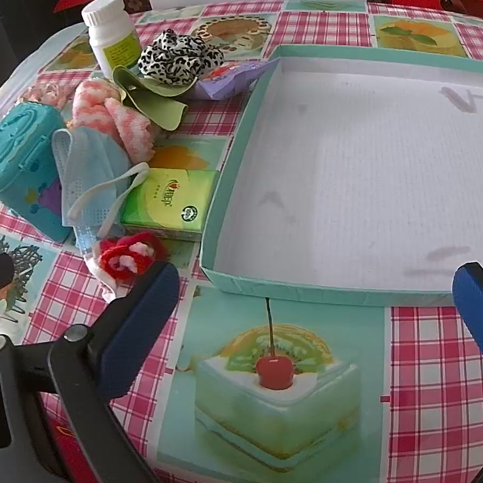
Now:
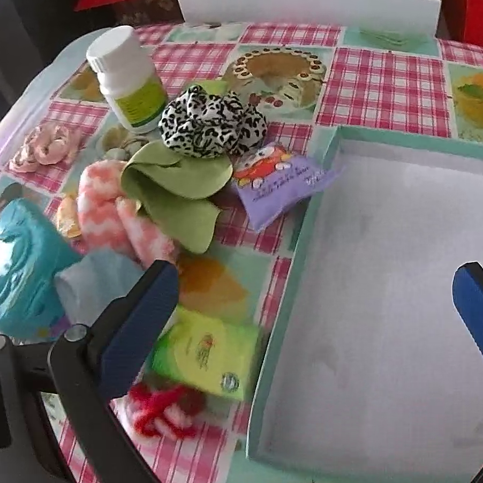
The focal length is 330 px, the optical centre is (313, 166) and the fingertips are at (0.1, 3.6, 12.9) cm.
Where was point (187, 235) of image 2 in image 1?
[160, 118]
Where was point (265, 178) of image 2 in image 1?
[221, 75]
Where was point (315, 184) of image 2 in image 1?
[257, 67]
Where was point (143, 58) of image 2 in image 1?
[126, 16]
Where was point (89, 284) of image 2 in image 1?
[80, 141]
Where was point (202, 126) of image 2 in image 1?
[173, 56]
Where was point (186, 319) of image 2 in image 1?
[156, 174]
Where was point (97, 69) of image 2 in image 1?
[89, 23]
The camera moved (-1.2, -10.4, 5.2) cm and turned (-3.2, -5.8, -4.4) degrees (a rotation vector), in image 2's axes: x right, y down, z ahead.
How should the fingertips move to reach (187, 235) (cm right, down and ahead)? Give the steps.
In image 1: (160, 118)
Lens distortion: too large to triangulate
Estimated depth ≈ 19.6 cm
Right of the camera ≈ -8.0 cm
Down from the camera ≈ 4.4 cm
Offset = (right, down, depth) - fingertips = (-8.0, 4.4, 19.6) - (0.1, 3.6, 12.9) = (-8.1, 0.8, 6.7) cm
Is that point where the fingertips would close? no
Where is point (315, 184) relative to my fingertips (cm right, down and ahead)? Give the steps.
In image 1: (257, 67)
Lens distortion: small
Corrected for the turn = (257, 67) rotated by (3.2, 5.8, 4.4) degrees = (299, 45)
Disparity in y = 45 - 184 = -139 px
Pixels from centre = 45 - 166 = -121 px
Depth = (focal length * move down - pixels from centre * move ahead) / disparity = (330 * (-10.4) - (-121) * 5.2) / (-139) = (-3432 - (-629.2)) / (-139) = -2802.8 / (-139) = 20.2 cm
Right of the camera = (x - centre x) * depth / focal length = (315 - 313) * 20.2 / 330 = 0.1 cm
Down from the camera = (y - centre y) * depth / focal length = (184 - 166) * 20.2 / 330 = 1.1 cm
Offset = (right, down, depth) - fingertips = (0.1, 1.1, 20.2) - (0.1, 3.6, 12.9) = (0.0, -2.5, 7.3) cm
Is that point where the fingertips would close? no
